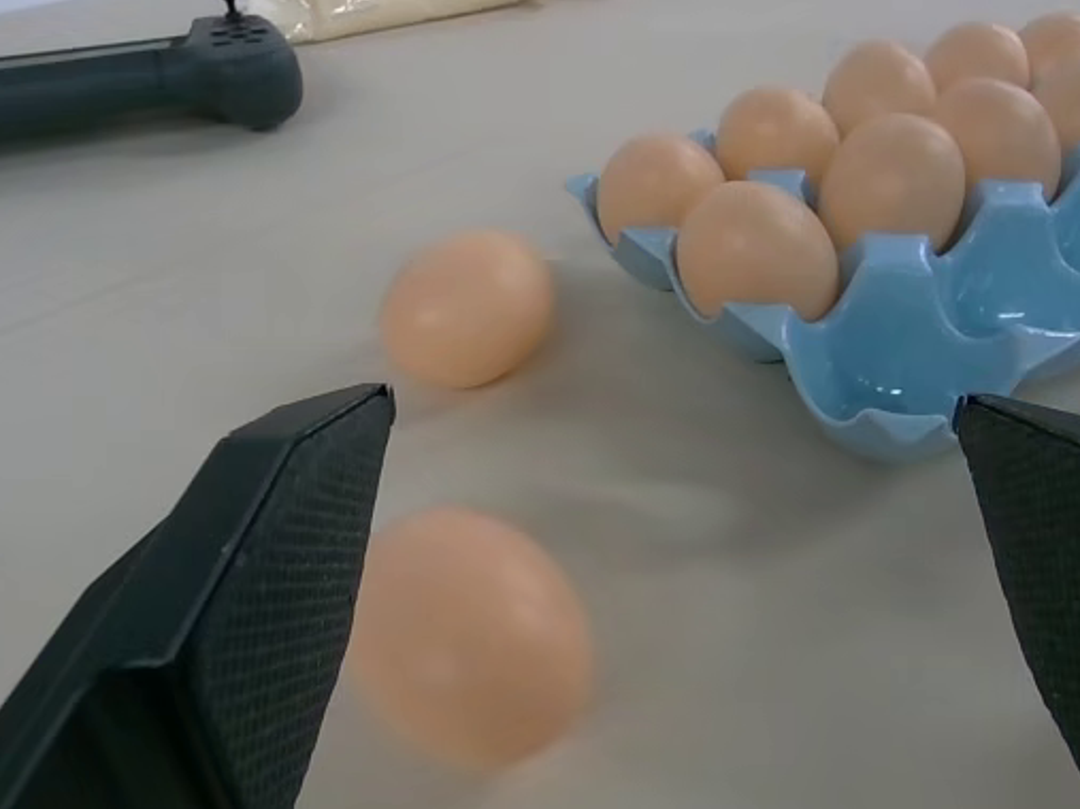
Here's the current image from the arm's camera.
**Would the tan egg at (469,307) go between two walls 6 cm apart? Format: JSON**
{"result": true}

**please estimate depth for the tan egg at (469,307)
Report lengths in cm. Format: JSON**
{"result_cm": 21.3}

